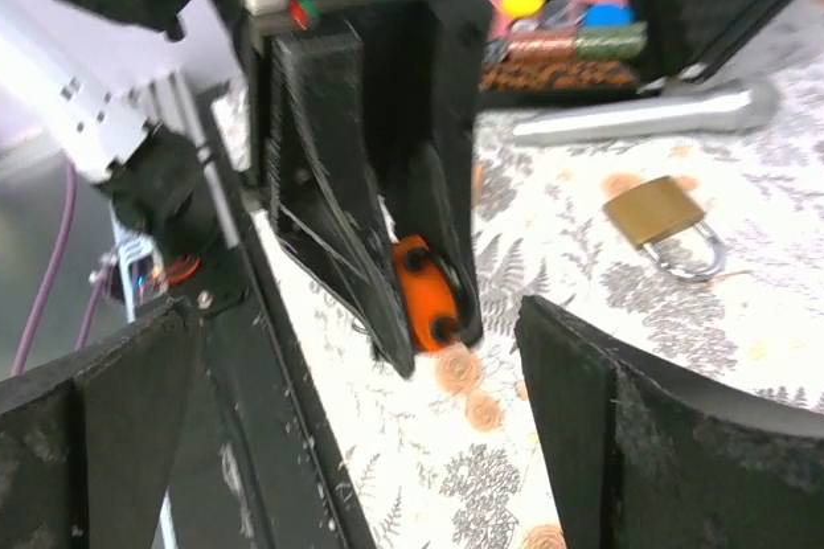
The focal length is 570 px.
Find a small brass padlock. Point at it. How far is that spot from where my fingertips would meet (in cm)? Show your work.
Where the fingertips would meet: pixel (356, 308), depth: about 14.9 cm
Small brass padlock: pixel (652, 212), depth: about 49.6 cm
Ahead = object depth - fingertip depth = 49.6 - 14.9 = 34.7 cm
Right of the fingertips: about 25.6 cm
Down from the fingertips: about -4.1 cm
Total distance = sqrt(ahead^2 + right^2 + down^2) = sqrt(34.7^2 + 25.6^2 + (-4.1)^2) = 43.3 cm
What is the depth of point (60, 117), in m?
0.441
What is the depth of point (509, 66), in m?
0.610
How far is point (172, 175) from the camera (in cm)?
50.3
